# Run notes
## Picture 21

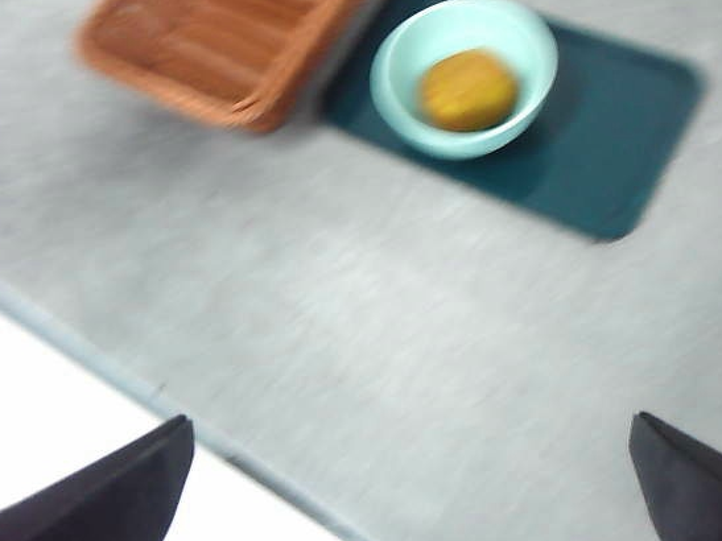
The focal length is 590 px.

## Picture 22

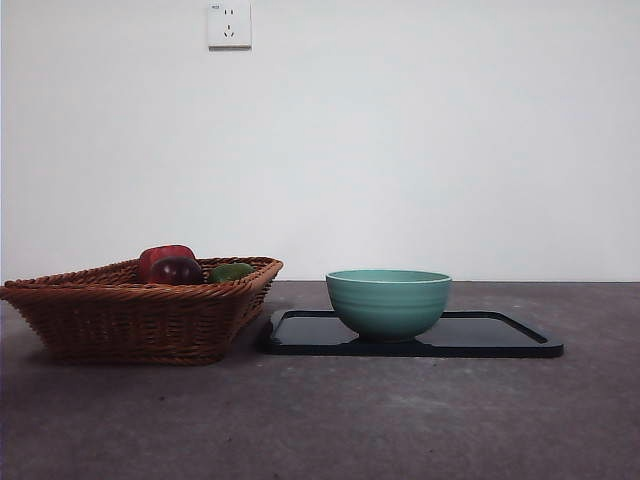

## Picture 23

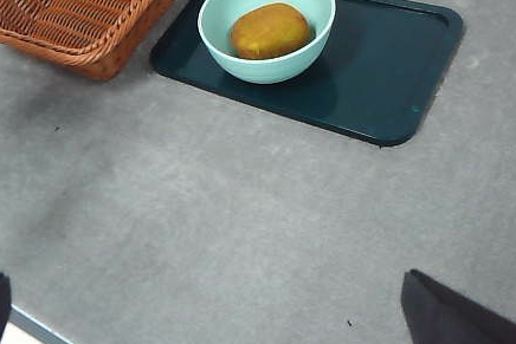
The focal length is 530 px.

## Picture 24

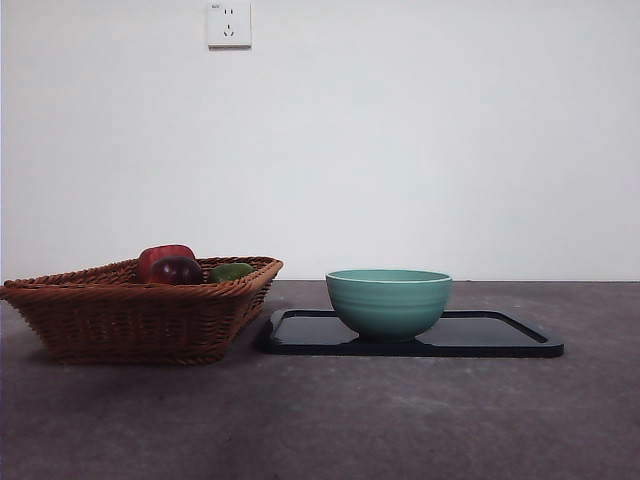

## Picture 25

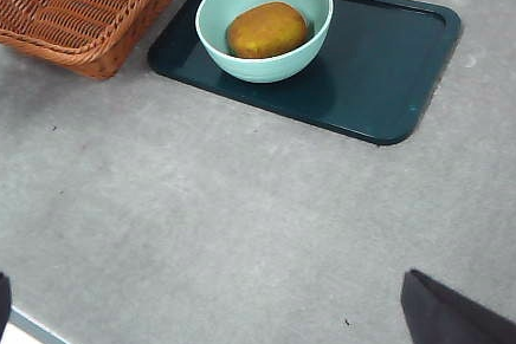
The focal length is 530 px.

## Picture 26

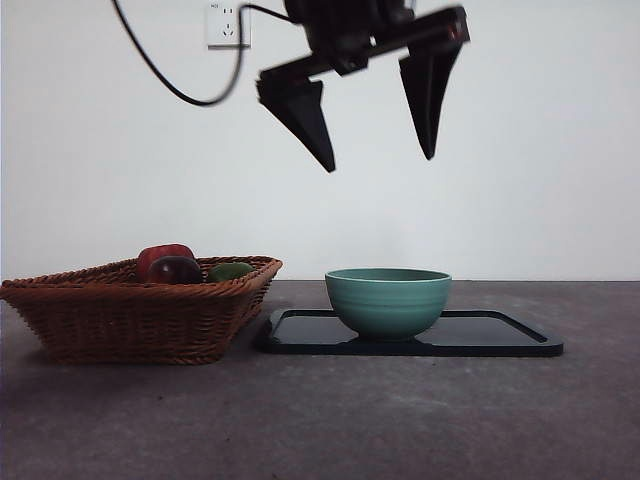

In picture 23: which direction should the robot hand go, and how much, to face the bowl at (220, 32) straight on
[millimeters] Move the gripper 14 millimeters right and 4 millimeters up.
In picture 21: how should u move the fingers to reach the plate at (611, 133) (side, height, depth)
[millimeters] 146 millimeters right, 21 millimeters up and 344 millimeters forward in the gripper frame.
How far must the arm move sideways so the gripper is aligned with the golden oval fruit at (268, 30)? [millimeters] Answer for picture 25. Looks like 54 millimeters right.
